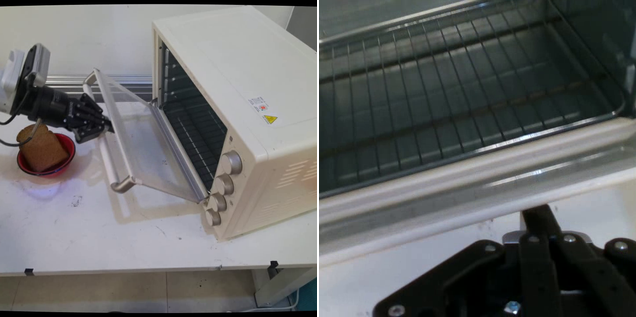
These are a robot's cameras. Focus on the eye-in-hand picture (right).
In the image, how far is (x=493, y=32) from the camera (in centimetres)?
57.3

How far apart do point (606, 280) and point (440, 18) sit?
561mm

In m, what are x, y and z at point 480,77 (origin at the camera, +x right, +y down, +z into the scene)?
(0.004, -0.108, 0.527)

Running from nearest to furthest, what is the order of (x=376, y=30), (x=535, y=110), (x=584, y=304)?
(x=584, y=304) → (x=535, y=110) → (x=376, y=30)

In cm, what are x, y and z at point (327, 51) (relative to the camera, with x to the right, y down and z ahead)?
(-22.2, -15.9, 58.8)

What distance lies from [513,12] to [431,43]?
0.128 m

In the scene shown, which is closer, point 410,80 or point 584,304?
point 584,304

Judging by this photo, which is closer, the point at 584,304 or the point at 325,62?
the point at 584,304

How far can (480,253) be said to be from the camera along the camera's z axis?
0.425ft

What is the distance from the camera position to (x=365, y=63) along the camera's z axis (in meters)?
0.568

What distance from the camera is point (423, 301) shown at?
0.348ft

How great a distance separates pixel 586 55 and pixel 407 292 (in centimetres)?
43.4

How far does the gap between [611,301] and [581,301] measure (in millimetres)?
14

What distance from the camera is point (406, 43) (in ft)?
1.914

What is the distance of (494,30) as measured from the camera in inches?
22.55

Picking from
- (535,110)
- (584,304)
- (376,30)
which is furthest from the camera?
(376,30)

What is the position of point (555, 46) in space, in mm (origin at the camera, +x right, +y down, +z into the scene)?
(103, -149, 535)

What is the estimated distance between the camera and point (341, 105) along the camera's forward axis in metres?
0.522

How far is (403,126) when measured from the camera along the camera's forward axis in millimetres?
486

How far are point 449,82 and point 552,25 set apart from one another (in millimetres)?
166

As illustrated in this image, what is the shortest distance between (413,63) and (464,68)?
7.6 centimetres

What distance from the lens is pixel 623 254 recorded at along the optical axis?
0.130m

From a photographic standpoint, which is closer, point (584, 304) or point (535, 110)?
point (584, 304)
